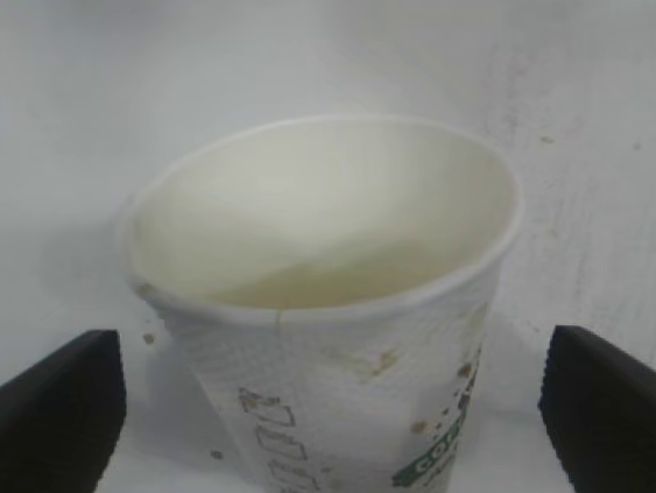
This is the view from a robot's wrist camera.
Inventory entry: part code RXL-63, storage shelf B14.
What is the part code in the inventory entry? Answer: RXL-63
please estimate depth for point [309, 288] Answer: 17.5 centimeters
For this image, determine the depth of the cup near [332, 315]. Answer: 9.9 centimeters
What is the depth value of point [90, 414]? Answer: 10.9 centimeters
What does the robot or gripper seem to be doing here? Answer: Reaching to grasp something
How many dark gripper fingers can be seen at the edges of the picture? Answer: There are two dark gripper fingers.
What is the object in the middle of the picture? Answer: It is a white paper cup with stains on its side.
